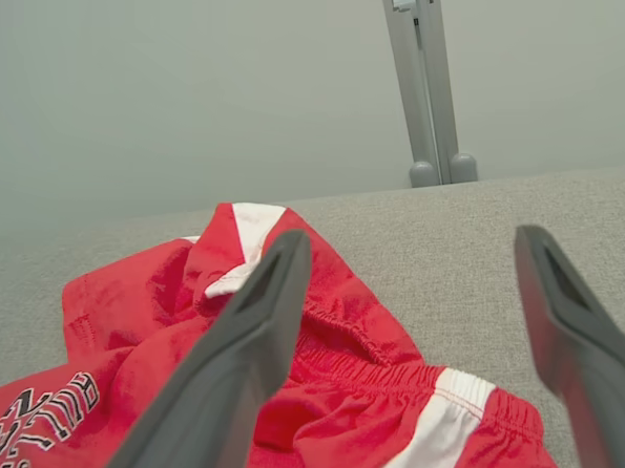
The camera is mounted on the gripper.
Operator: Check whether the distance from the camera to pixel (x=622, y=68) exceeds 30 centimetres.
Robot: yes
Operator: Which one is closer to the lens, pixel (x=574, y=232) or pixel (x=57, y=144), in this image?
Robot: pixel (x=574, y=232)
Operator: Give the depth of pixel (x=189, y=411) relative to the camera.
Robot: roughly 7.4 centimetres
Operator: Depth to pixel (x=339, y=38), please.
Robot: roughly 62.6 centimetres
